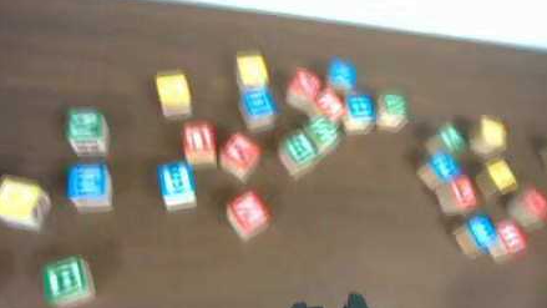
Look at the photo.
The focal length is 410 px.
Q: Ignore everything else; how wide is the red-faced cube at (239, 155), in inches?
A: Approximately 1.5 in.
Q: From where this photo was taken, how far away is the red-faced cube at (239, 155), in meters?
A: Approximately 0.425 m.
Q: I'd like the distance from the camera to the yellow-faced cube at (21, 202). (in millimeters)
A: Approximately 355 mm.
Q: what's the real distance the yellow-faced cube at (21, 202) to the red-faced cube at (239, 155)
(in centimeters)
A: Approximately 19.9 cm.
